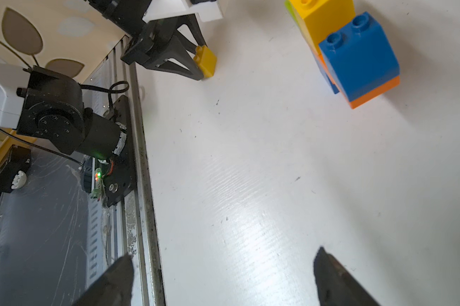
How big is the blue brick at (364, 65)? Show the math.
Real size ≈ 4.1 cm
Opposite edges: (343, 27), (376, 87)
Size in the image = √((376 − 343)² + (87 − 27)²) = 68 px
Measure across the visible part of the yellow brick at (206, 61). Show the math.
Real size ≈ 4.0 cm
Opposite edges: (197, 47), (214, 72)
Size in the image = √((214 − 197)² + (72 − 47)²) = 30 px
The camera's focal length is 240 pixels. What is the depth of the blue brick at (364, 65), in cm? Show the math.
Distance = focal length × real size / size in the image = 240 × 4.1 / 68 = 14.5 cm
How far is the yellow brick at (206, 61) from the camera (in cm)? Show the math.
Distance = focal length × real size / size in the image = 240 × 4.0 / 30 = 32.0 cm
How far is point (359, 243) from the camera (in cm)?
17.5
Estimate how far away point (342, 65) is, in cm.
14.8
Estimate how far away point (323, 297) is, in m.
0.092
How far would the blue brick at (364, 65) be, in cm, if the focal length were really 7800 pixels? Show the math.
Distance = focal length × real size / size in the image = 7800 × 4.1 / 68 = 470.3 cm
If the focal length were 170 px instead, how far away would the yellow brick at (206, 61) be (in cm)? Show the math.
Distance = focal length × real size / size in the image = 170 × 4.0 / 30 = 22.7 cm
